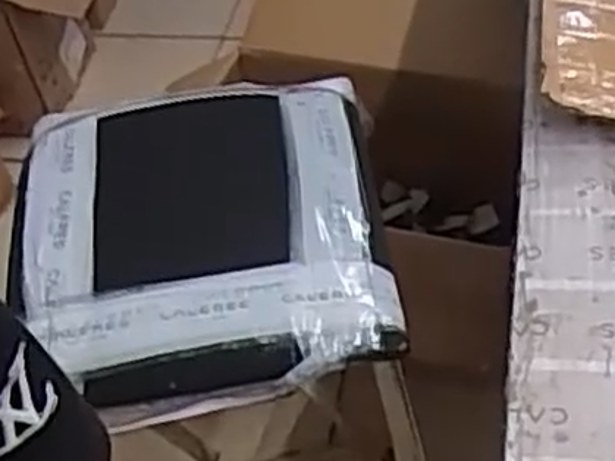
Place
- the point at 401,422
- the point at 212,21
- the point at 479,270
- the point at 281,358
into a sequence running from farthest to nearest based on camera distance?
the point at 212,21, the point at 479,270, the point at 401,422, the point at 281,358

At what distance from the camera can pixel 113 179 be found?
1052mm

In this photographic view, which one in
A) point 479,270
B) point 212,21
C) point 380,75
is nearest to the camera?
point 479,270

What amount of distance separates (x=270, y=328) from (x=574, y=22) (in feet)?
1.065

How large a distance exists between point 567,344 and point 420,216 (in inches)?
43.01

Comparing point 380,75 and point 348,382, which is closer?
point 348,382

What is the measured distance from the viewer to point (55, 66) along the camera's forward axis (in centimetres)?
199.5

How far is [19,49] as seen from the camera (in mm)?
1937

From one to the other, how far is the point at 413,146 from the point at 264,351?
0.841 m

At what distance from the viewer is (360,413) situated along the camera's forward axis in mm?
1390

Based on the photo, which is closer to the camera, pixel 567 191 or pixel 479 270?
pixel 567 191

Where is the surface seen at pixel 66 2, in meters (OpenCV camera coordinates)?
(-0.446, -0.424, 1.951)

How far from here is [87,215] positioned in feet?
2.993

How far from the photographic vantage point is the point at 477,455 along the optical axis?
1512 millimetres

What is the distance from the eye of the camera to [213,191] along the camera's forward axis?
3.418 ft

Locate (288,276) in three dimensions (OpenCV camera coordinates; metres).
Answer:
(-0.015, 0.037, 0.831)

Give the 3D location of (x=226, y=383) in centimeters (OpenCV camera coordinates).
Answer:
(-6.2, 11.8, 81.1)

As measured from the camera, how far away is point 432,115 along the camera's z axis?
152.8 centimetres

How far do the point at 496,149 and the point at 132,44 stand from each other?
0.939 meters

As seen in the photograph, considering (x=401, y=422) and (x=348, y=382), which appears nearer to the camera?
(x=401, y=422)

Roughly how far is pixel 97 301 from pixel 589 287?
42.4 cm

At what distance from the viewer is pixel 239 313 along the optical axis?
822mm

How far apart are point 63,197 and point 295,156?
216 mm
